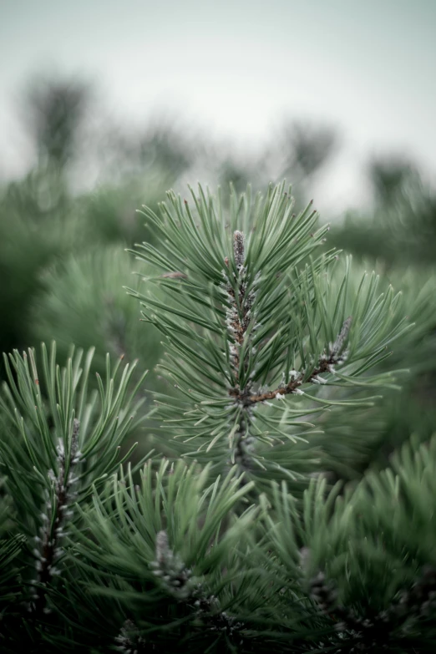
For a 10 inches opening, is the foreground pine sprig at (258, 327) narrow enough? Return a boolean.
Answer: true
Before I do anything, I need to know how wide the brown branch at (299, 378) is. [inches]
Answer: Probably around 0.3 inches.
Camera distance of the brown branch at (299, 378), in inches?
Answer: Maybe 11.5 inches.
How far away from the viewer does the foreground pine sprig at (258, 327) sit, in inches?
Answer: About 11.9 inches from the camera.
